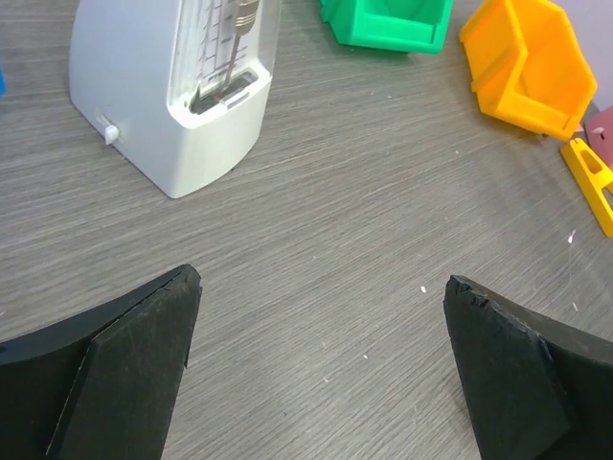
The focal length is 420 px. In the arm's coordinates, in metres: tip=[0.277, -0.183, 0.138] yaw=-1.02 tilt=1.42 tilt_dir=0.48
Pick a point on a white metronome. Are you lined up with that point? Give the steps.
White metronome: at (173, 87)
Going straight down, the gripper lands at: (237, 359)
Offset right in the image ≈ -0.068 m
Offset up in the image ≈ 0.115 m
Image right, in the arm's axes = (cos(yaw), sin(yaw)) = (cos(-1.02), sin(-1.02)) = (0.523, -0.852)
Image up, in the arm's axes = (-sin(yaw), cos(yaw)) = (0.852, 0.523)
Move = offset right × image right + offset up × image up = -0.068 × (0.523, -0.852) + 0.115 × (0.852, 0.523) = (0.062, 0.118) m
Goal = tip + move = (0.277, -0.183) + (0.062, 0.118) = (0.339, -0.065) m
Length of the move = √(0.062² + 0.118²) = 0.133 m
Lined up (within 0.02 m)? 0.133 ≥ 0.02, so no
